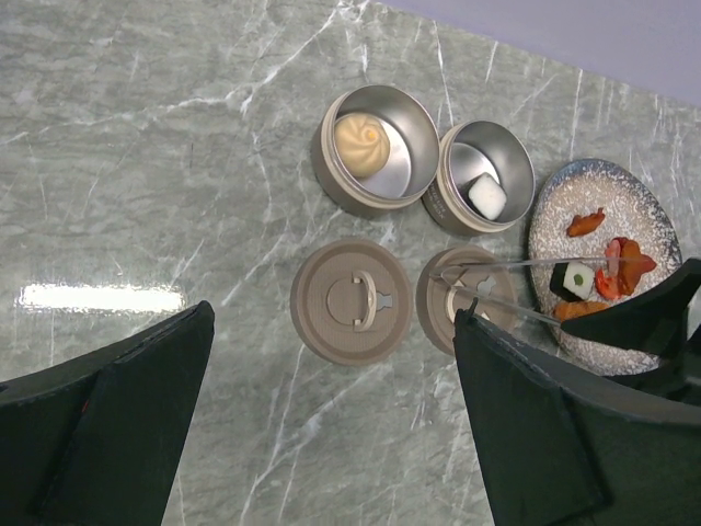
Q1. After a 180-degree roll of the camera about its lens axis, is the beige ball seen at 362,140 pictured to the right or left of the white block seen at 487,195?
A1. right

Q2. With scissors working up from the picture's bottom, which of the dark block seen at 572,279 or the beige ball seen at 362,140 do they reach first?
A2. the dark block

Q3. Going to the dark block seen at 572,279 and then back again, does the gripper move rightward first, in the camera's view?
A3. yes

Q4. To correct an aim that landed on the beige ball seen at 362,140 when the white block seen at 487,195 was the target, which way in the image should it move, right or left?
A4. right

